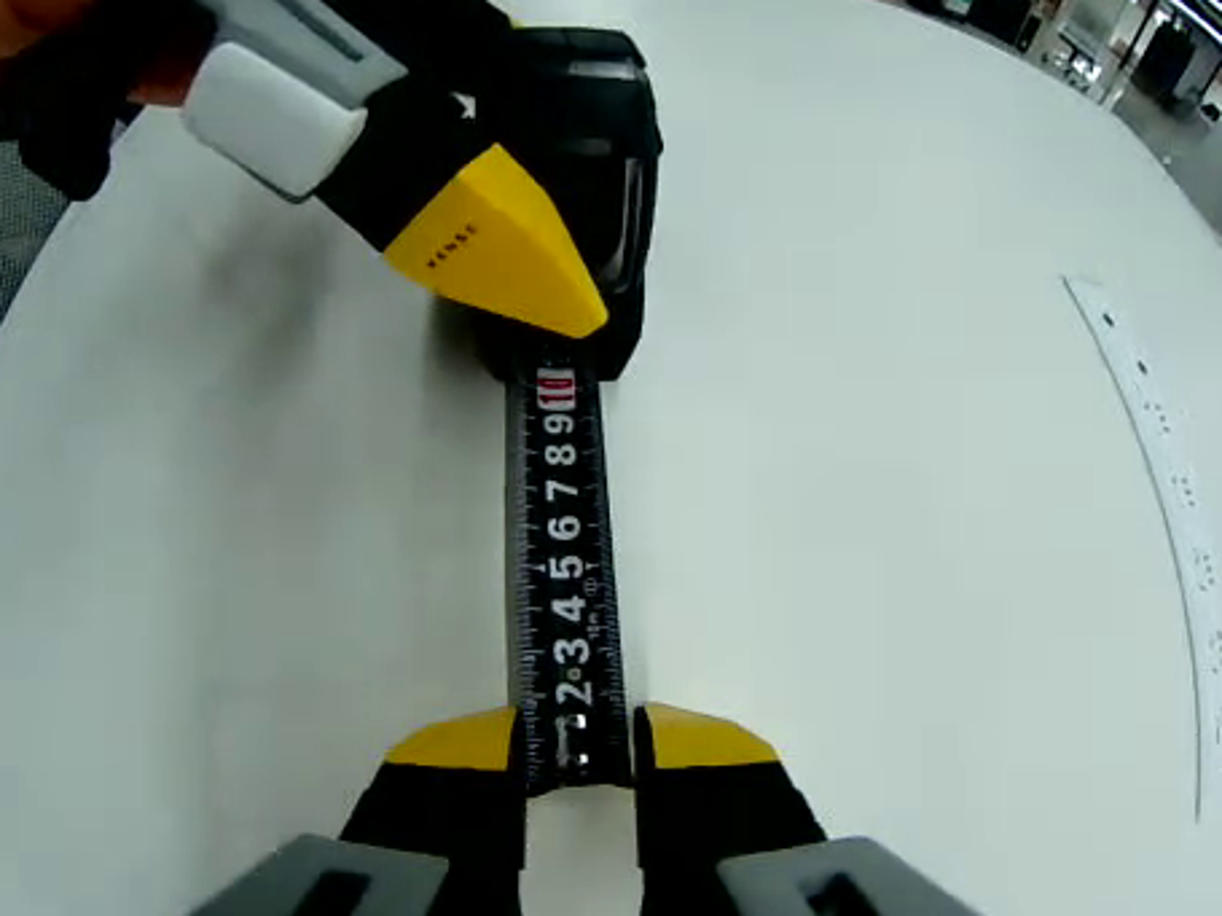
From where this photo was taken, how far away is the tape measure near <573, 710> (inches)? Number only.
4.2
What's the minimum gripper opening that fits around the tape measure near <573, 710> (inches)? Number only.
0.9
